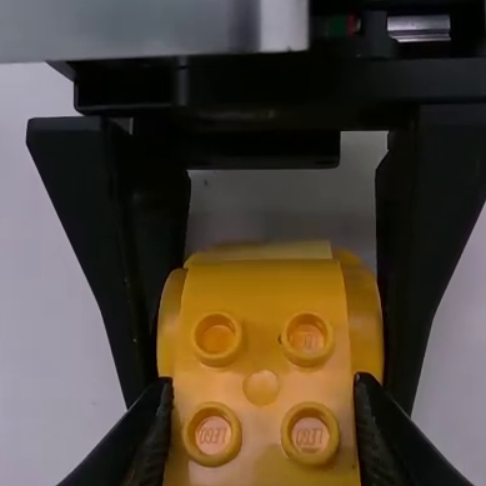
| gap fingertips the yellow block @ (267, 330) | 1.6 centimetres |
